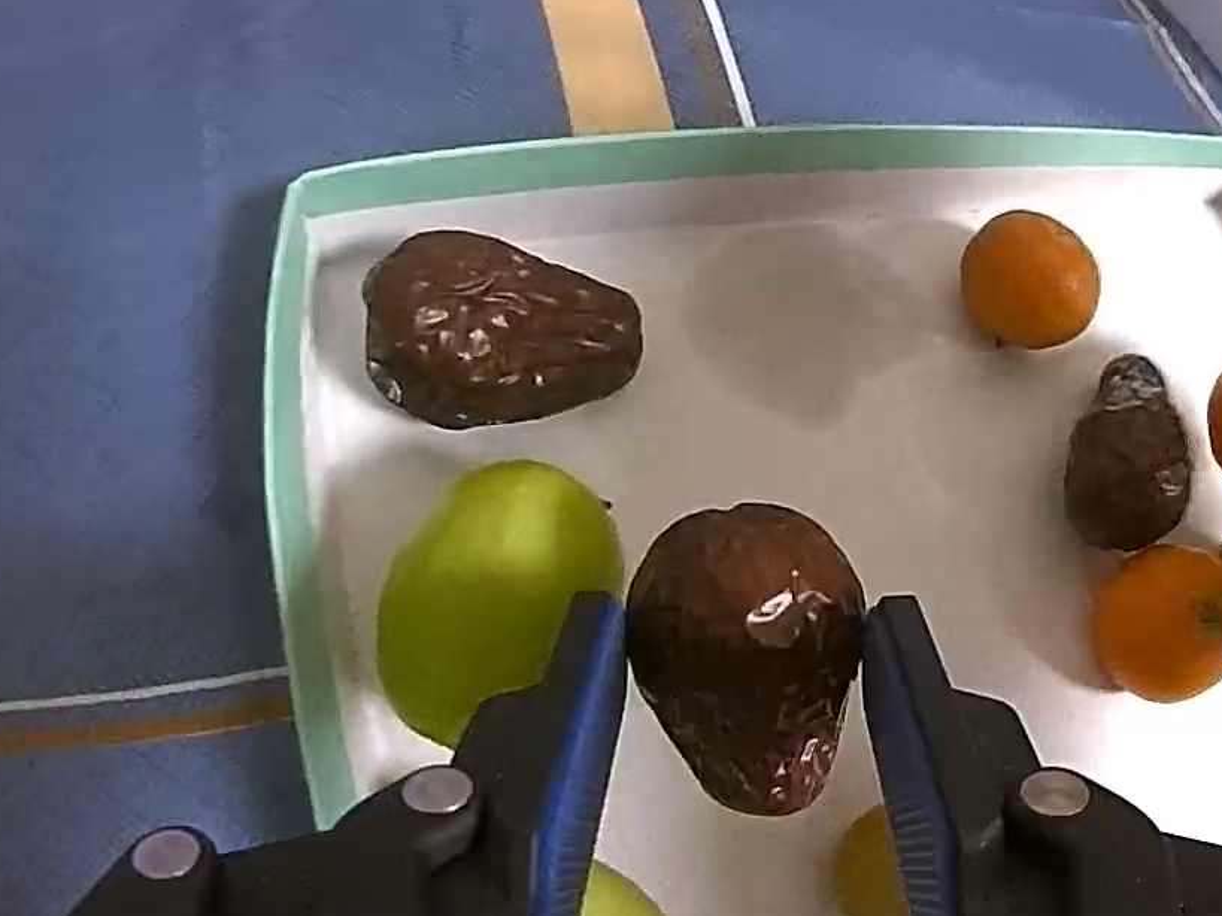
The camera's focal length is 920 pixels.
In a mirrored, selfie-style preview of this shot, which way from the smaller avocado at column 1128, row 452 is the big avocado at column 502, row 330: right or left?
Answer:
right
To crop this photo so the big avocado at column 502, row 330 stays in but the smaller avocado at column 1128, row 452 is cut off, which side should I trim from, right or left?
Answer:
right
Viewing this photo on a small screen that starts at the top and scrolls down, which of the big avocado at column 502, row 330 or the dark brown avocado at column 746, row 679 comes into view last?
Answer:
the dark brown avocado
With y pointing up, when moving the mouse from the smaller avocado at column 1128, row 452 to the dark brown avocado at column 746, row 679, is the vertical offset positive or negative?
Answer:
negative
